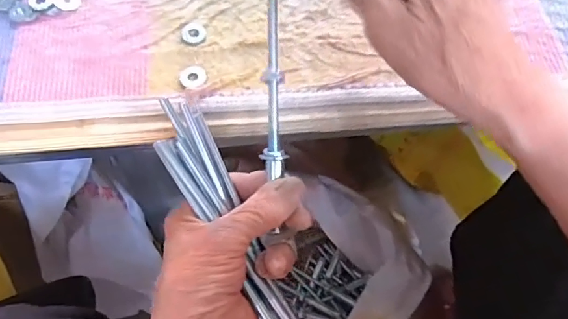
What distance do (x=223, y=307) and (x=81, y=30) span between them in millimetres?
241

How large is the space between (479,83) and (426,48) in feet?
0.103

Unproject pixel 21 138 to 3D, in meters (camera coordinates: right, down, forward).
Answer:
(-0.185, -0.015, 0.329)

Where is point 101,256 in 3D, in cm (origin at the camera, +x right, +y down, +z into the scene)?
(-21.0, 11.1, 54.1)

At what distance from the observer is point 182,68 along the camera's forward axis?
356mm

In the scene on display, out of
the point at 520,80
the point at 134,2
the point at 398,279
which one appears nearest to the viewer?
the point at 520,80

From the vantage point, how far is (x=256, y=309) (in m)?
0.295

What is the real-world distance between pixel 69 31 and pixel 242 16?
0.134 metres

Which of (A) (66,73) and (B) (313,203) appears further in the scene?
(B) (313,203)

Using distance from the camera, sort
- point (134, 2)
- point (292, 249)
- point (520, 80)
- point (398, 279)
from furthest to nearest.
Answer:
point (398, 279)
point (134, 2)
point (292, 249)
point (520, 80)

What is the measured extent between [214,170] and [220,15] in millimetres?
146

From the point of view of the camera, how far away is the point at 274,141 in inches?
11.98

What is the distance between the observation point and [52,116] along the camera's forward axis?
32.7 cm

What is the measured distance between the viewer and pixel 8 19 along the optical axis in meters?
0.366

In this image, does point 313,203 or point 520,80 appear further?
point 313,203

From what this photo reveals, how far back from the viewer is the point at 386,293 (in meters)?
0.611

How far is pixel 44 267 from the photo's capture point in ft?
1.656

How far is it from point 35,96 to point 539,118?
0.310 metres

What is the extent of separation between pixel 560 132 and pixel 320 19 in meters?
0.197

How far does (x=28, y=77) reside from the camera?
34.0cm

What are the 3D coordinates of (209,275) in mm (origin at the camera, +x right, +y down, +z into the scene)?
(-41, 64, 265)

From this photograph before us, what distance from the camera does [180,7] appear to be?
1.270 ft

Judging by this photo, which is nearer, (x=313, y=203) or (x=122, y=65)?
(x=122, y=65)
